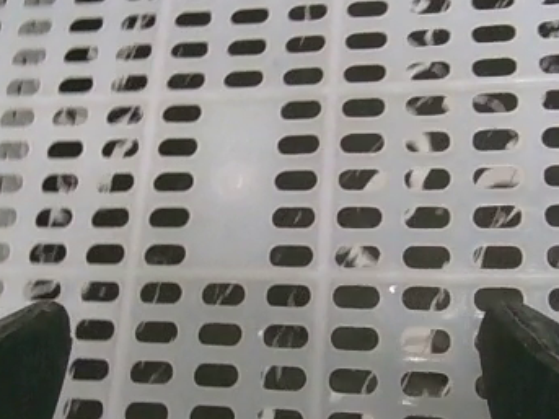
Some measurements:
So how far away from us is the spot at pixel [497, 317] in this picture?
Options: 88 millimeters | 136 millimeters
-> 136 millimeters
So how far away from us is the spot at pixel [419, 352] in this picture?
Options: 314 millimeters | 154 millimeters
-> 154 millimeters
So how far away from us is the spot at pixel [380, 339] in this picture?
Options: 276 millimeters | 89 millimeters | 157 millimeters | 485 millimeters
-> 157 millimeters
